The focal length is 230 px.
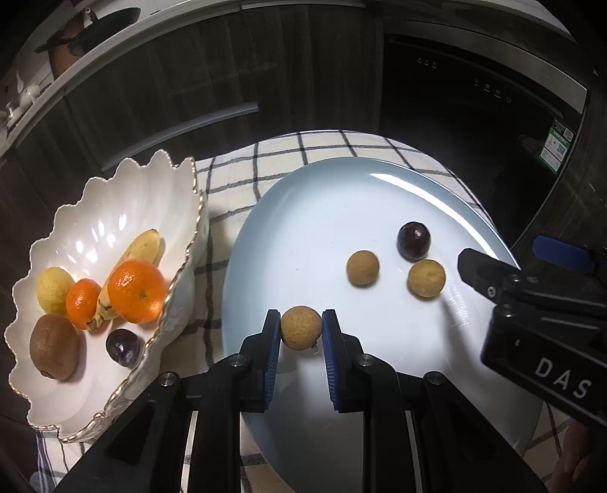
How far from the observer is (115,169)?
579 mm

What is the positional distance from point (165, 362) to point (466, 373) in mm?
218

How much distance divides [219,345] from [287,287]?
0.066m

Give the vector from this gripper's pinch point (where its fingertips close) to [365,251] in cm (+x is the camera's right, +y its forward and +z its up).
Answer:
(4.5, 2.7, 3.9)

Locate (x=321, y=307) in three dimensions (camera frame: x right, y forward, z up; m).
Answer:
(0.014, 0.158, -0.035)

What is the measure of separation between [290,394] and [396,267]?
0.390 ft

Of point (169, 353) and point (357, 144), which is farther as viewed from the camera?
point (357, 144)

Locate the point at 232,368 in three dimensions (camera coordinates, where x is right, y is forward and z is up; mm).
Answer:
(-23, 72, -38)

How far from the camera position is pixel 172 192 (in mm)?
199

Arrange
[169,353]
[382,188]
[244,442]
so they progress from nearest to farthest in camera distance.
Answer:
[244,442] → [169,353] → [382,188]

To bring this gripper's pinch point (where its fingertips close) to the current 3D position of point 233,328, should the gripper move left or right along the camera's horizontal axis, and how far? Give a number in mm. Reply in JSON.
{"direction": "left", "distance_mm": 41}

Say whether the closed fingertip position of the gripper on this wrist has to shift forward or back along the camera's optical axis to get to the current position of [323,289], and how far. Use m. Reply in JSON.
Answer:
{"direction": "forward", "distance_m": 0.035}

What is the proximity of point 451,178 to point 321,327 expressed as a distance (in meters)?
0.255

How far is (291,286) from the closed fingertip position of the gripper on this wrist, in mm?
41

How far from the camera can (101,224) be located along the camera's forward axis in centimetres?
21.4

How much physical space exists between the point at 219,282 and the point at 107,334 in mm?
123

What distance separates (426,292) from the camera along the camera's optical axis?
0.138 m

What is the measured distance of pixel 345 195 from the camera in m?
0.217

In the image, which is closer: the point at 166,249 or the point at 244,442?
the point at 244,442

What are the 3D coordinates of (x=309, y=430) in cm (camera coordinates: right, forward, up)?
(0.5, 10.8, -10.0)

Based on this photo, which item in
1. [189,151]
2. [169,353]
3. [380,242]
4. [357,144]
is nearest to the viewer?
[169,353]

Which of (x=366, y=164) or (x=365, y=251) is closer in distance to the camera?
(x=365, y=251)

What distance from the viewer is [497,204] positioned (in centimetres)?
39.0

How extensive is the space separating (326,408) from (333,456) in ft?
0.106

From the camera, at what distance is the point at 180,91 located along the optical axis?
0.485 metres

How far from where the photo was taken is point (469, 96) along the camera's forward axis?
0.304m

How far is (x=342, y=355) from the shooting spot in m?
0.081
